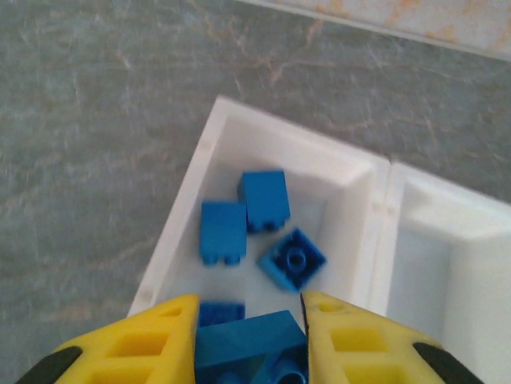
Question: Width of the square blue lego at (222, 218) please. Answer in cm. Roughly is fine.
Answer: ~3 centimetres

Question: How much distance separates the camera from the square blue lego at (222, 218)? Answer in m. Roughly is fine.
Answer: ~0.22 metres

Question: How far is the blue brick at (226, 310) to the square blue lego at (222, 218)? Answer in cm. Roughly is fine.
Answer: ~6 centimetres

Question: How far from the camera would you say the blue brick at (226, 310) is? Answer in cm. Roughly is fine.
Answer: ~21 centimetres

